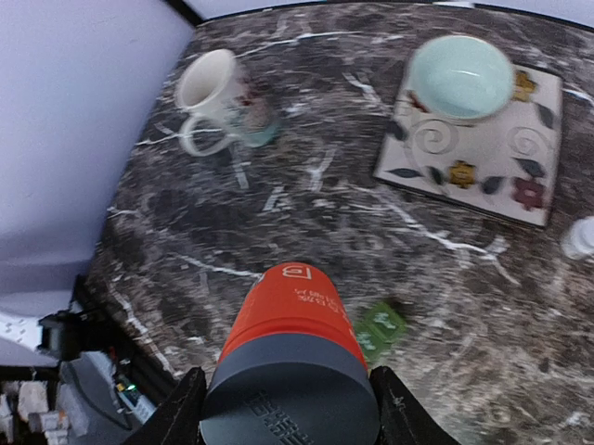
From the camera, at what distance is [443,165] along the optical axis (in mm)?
327

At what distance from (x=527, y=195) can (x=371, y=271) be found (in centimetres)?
19.6

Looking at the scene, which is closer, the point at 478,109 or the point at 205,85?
the point at 478,109

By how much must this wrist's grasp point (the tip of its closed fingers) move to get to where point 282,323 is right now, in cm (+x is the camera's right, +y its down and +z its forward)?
(-0.2, -2.0, 0.4)

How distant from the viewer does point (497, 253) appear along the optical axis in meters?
0.285

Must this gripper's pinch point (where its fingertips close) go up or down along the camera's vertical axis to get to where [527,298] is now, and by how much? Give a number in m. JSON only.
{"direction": "down", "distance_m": 0.025}

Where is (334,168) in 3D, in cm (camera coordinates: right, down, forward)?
(6.0, -7.1, 40.3)

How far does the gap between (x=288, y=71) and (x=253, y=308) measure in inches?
18.18

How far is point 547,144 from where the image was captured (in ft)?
0.868

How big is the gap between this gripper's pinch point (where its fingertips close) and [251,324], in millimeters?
23

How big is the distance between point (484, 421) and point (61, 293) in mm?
847

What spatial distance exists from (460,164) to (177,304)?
445 millimetres

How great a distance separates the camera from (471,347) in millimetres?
275

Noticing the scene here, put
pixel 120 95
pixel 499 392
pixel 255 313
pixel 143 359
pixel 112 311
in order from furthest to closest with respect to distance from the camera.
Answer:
pixel 120 95
pixel 112 311
pixel 143 359
pixel 499 392
pixel 255 313

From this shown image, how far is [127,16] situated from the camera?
1.878ft

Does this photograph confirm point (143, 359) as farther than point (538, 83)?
Yes

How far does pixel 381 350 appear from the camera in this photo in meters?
0.297

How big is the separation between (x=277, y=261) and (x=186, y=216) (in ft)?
0.647

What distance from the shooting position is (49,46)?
0.456 metres

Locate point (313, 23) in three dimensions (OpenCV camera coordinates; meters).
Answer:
(0.045, -0.357, 0.491)

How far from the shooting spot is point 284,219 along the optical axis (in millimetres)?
418

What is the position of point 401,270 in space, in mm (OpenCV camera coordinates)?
(124, 52, 332)

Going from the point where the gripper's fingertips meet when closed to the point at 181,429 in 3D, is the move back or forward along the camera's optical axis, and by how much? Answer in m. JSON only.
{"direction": "back", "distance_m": 0.028}

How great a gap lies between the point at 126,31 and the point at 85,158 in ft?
1.038

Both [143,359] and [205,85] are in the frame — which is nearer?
[205,85]

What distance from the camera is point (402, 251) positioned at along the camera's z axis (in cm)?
33.6

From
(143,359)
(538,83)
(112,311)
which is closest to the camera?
(538,83)
